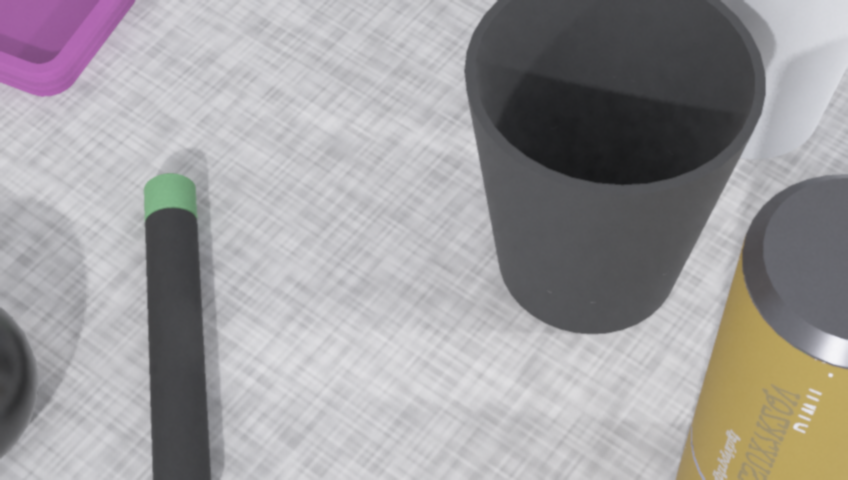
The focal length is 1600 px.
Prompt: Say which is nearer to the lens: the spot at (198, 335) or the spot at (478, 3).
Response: the spot at (198, 335)

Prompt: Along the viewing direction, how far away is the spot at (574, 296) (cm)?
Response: 48.0 cm

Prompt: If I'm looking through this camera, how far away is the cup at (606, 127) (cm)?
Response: 51.0 cm

